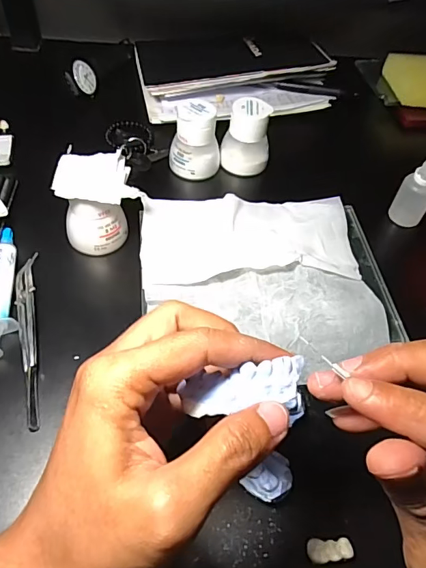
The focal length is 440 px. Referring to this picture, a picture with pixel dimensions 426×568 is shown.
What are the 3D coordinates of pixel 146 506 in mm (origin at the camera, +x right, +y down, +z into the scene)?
(-23, 77, 153)

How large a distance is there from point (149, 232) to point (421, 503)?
26.8 cm

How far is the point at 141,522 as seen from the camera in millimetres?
151

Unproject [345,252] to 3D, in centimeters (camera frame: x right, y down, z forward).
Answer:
(11.3, -2.7, 38.0)

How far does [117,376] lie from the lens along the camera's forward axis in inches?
7.05

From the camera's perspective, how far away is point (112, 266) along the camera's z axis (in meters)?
0.420

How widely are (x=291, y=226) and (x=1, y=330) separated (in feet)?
0.798

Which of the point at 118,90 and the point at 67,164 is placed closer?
the point at 67,164

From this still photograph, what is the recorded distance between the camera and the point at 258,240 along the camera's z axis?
1.208 ft

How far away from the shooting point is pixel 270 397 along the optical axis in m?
0.193

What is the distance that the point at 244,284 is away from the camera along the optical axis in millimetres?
348

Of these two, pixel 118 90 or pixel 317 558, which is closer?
pixel 317 558

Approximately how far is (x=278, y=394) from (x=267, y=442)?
0.023 m

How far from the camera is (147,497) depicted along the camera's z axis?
154mm

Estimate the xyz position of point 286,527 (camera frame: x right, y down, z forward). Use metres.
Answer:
(0.043, 0.144, 0.262)

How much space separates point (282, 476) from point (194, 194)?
30.1 centimetres

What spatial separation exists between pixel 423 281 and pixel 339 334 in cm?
15.1

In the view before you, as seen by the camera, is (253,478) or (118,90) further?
(118,90)

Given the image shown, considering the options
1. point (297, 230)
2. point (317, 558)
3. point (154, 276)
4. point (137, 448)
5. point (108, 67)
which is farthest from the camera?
point (108, 67)

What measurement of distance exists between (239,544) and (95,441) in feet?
0.455

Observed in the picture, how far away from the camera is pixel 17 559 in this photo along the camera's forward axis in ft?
0.550

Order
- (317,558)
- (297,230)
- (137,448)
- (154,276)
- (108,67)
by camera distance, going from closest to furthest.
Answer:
(137,448) → (317,558) → (154,276) → (297,230) → (108,67)

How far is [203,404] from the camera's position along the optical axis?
0.675 feet
